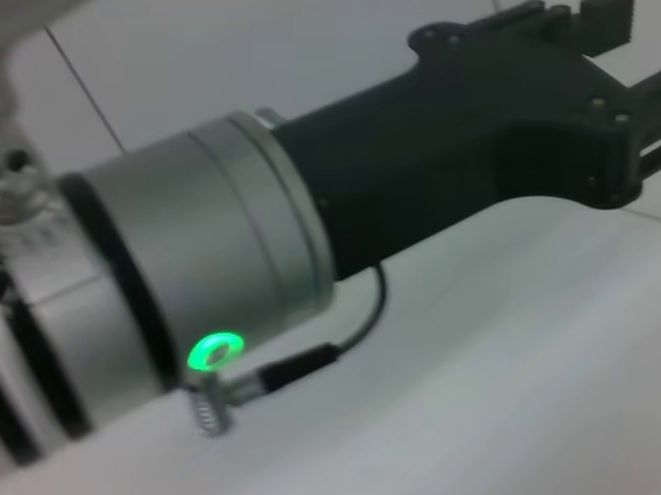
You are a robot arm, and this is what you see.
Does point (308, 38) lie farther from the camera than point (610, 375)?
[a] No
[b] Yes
[b]
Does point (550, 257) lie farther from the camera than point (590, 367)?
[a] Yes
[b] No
[a]
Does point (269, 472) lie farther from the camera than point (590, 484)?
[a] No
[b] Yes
[b]
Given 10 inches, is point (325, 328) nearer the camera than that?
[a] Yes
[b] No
[b]
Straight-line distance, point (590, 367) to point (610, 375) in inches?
0.5 inches
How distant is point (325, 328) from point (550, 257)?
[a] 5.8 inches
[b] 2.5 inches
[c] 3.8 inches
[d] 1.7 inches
[a]
